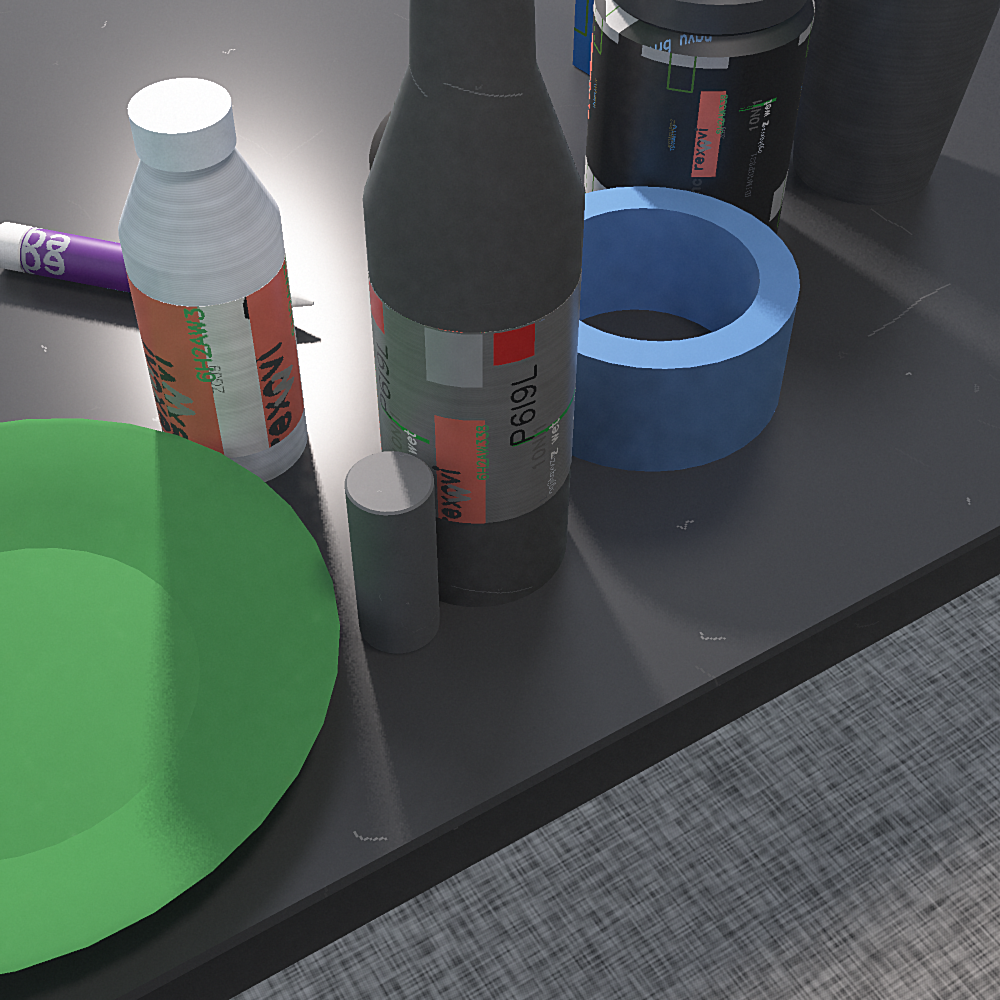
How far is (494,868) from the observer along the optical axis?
125.0cm

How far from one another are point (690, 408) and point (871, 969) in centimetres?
83.3

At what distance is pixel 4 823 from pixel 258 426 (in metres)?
0.153

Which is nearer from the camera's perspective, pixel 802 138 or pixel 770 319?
pixel 770 319

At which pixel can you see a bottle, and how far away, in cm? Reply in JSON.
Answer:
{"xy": [211, 281], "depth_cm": 45.1}

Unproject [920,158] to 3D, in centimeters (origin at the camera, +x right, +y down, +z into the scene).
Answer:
(17.5, -14.2, 61.7)

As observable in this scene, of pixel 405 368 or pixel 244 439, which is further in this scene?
pixel 244 439

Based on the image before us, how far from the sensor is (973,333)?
1.885ft

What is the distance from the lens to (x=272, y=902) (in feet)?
1.334

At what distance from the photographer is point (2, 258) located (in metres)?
0.588

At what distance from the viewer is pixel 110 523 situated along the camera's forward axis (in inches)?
19.39

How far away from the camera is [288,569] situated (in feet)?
1.529

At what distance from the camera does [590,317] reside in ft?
1.904

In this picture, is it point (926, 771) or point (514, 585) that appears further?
point (926, 771)

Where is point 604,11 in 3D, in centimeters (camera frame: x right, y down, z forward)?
(3.8, -17.7, 53.6)

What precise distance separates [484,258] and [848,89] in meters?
0.276

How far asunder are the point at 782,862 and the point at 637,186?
2.735ft

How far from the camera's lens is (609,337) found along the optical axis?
0.498 metres
